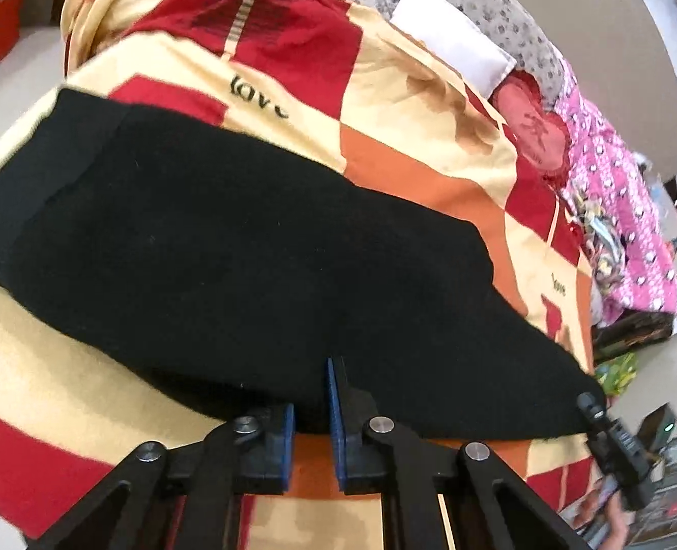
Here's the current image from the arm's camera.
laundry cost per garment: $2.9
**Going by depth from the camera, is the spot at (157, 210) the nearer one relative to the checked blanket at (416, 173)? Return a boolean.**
True

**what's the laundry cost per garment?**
It's $2.9 per garment.

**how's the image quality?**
Fairly bright, a bit soft

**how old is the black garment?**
Can't tell its age from a photo.

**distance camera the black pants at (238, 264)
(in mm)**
132 millimetres

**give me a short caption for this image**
A black garment spread over a red, orange and cream blanket, with grippers at the edge of the view.

